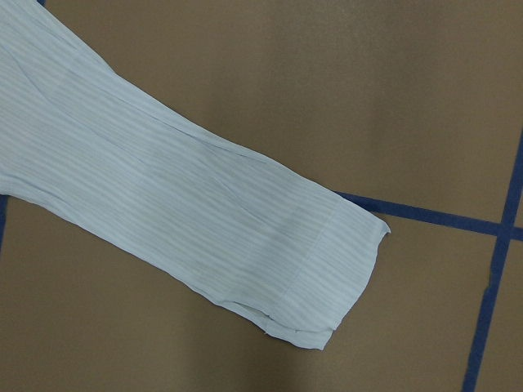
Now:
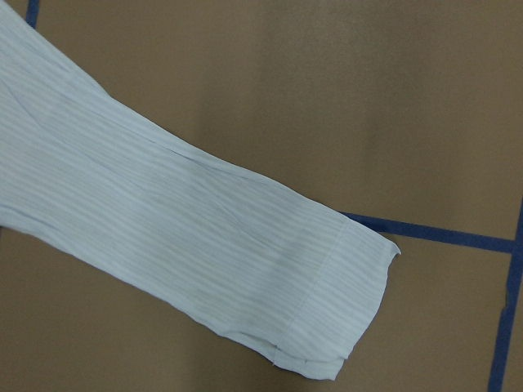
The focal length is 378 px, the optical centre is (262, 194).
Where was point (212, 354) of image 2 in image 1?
[207, 323]
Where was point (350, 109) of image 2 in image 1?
[347, 91]
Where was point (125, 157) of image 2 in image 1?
[129, 132]
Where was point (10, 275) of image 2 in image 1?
[17, 243]
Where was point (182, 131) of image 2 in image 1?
[185, 108]
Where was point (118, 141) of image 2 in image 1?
[122, 117]
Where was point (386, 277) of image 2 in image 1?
[375, 254]
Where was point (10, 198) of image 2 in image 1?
[18, 169]
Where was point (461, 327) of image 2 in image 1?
[445, 304]
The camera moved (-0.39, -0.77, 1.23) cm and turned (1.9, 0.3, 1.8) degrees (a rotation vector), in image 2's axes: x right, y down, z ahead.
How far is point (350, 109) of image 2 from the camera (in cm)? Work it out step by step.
Match in image 1: (347, 91)
Lens distortion: small
With the camera's turn undone = (347, 91) rotated by (-1.9, -0.3, -1.8) degrees = (341, 102)
Parallax in x = 341 - 350 = -9 px, too small to triangulate
Depth by eye: about 28.4 cm
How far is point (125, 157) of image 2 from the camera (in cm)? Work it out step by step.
Match in image 1: (129, 132)
Lens distortion: small
With the camera's turn undone = (129, 132) rotated by (-1.9, -0.3, -1.8) degrees = (126, 149)
Parallax in y = 149 - 157 = -8 px, too small to triangulate
Depth by eye: about 29.9 cm
